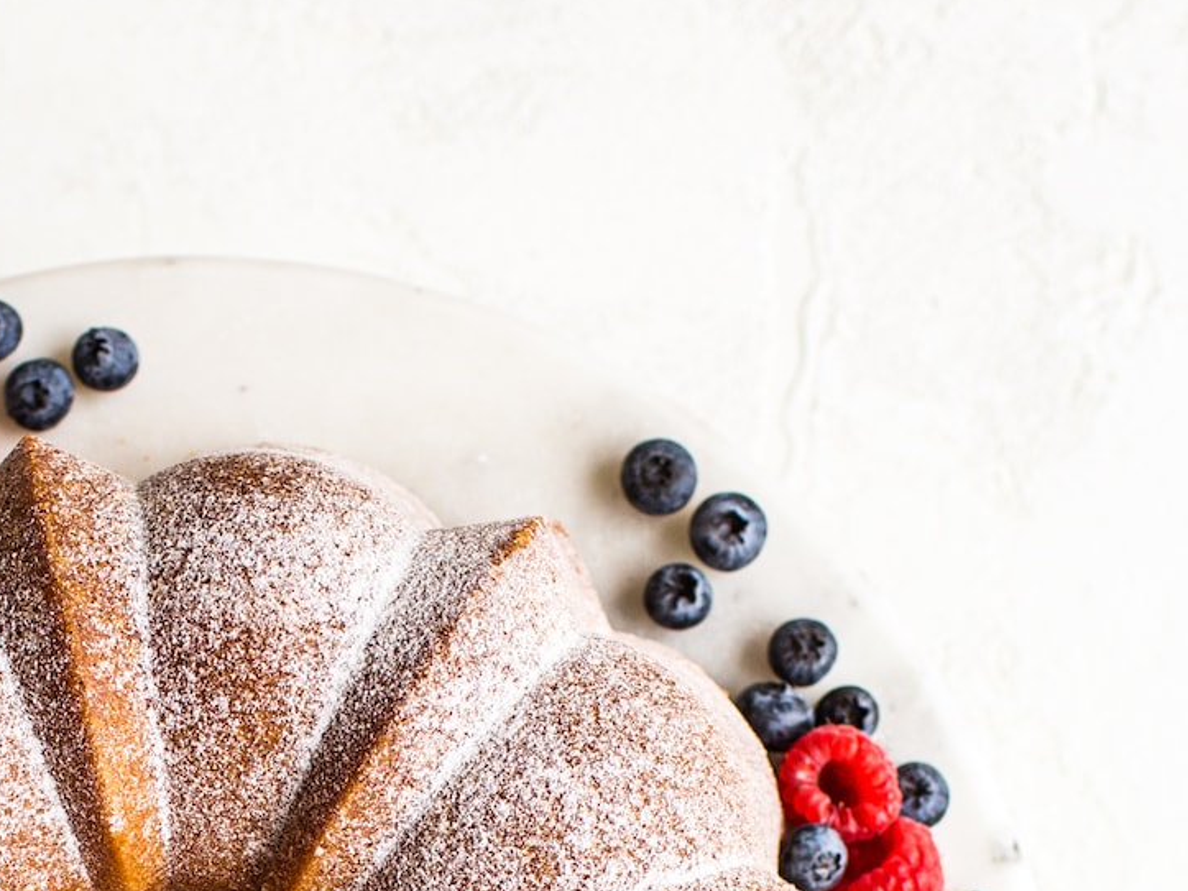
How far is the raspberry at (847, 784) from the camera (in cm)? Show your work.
Opposite edges: (778, 784), (898, 784)
True size: about 2.3 cm
Size in pixels = 898 - 778 = 120 px
Focal length: about 4820 px
Distance = focal length * true size / size in pixels = 4820 * 2.3 / 120 = 92.4 cm
